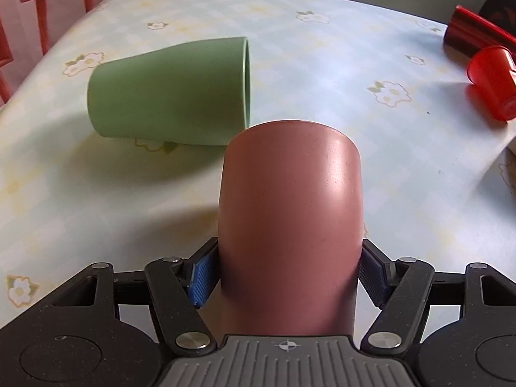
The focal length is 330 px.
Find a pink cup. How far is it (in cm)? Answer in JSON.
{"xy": [290, 222], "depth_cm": 11.2}
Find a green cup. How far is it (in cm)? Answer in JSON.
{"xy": [173, 98], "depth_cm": 17.3}
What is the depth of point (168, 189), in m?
0.192
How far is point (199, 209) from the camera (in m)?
0.187
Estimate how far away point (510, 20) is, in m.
0.998
